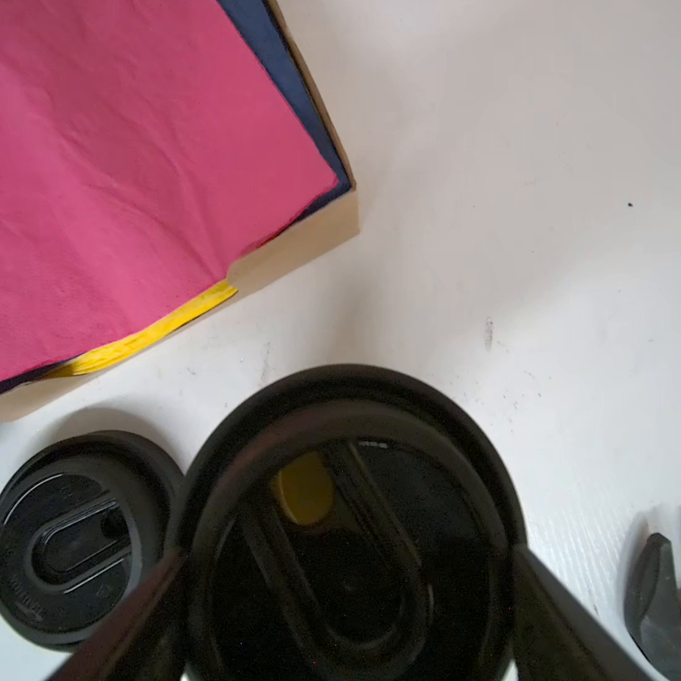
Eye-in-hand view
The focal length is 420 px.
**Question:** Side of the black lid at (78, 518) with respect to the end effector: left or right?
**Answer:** left

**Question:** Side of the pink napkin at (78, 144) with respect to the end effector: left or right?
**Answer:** left

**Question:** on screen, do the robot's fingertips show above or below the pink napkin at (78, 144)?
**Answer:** below

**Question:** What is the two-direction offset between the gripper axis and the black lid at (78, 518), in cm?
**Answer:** 12.2 cm left, 6.5 cm down

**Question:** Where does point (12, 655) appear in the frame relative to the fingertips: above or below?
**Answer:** below

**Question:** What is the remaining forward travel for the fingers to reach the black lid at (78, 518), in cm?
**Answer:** about 7.3 cm

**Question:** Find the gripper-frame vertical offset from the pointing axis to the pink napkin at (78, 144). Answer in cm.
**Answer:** 7.9 cm up

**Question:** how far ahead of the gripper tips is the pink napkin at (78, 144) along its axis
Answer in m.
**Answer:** about 0.120 m

